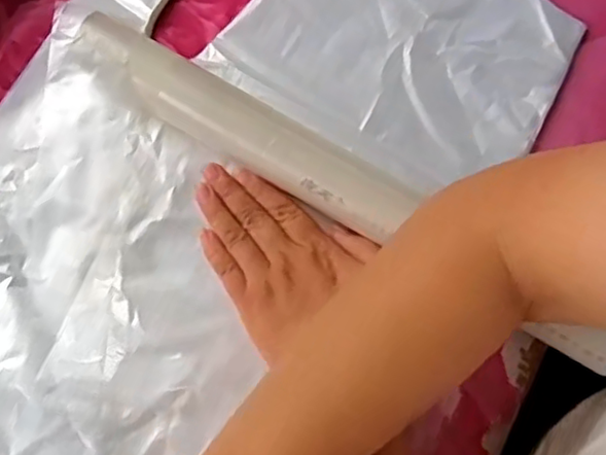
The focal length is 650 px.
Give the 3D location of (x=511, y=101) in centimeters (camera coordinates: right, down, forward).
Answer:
(13.2, -8.2, 42.5)

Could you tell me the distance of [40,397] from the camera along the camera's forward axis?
36.8 centimetres

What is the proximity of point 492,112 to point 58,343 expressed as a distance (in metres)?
0.300

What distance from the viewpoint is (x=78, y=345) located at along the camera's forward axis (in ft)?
1.217

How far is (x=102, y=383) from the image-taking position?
1.208 ft

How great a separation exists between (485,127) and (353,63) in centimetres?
9.3

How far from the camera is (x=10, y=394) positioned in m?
0.368

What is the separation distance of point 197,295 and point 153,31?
18.0 centimetres

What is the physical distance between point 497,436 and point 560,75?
0.225 meters

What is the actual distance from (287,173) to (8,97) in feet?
0.625

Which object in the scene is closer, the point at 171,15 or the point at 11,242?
the point at 11,242

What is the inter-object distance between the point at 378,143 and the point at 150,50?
0.505 ft

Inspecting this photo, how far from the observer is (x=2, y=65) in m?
0.412

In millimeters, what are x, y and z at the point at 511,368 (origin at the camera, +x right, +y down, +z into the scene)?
(120, 80, 404)

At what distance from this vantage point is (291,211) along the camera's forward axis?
0.391 metres

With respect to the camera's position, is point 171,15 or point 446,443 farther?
point 171,15

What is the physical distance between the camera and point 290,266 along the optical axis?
1.230 ft

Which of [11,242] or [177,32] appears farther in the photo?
[177,32]

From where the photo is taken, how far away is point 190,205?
401mm

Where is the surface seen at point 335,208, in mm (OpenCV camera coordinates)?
(18, -12, 380)

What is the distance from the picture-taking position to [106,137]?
397mm
